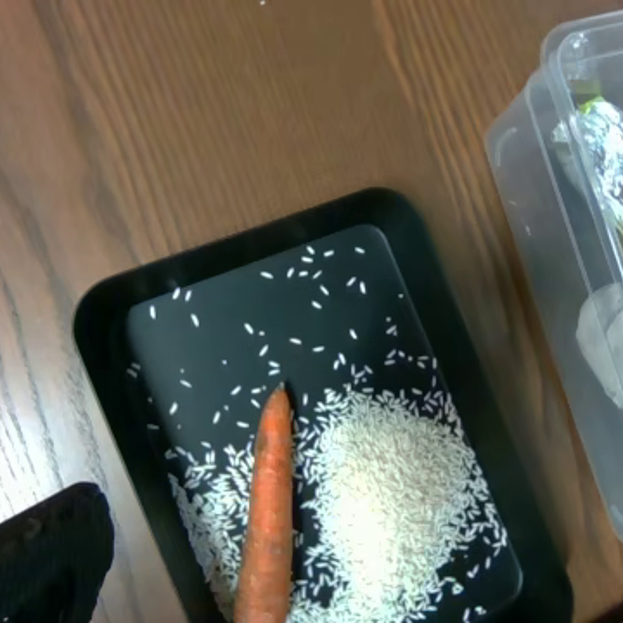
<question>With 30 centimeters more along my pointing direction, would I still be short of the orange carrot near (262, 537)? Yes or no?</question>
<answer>No.</answer>
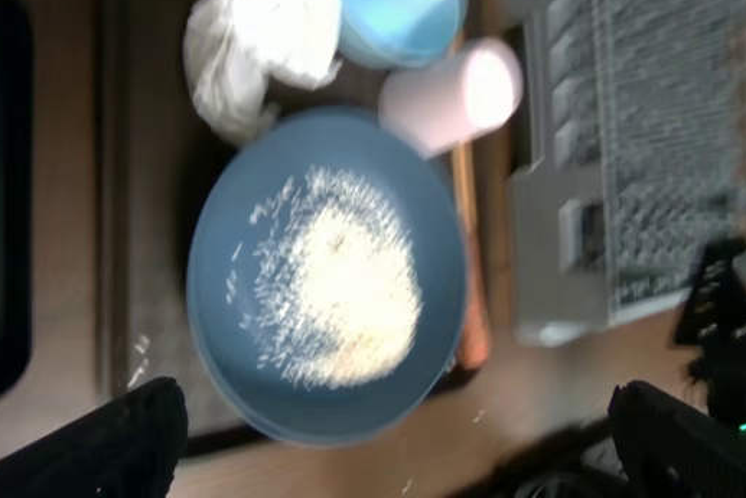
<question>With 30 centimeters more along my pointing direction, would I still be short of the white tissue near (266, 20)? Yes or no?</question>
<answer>No.</answer>
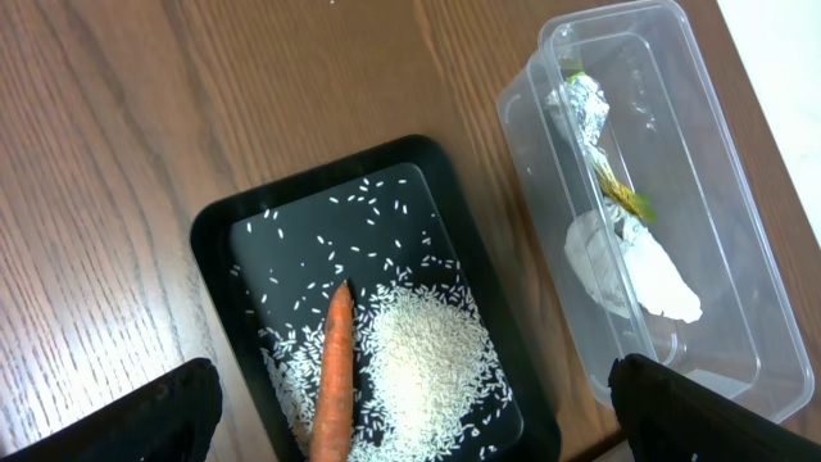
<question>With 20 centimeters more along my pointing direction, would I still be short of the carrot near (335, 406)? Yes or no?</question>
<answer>No.</answer>
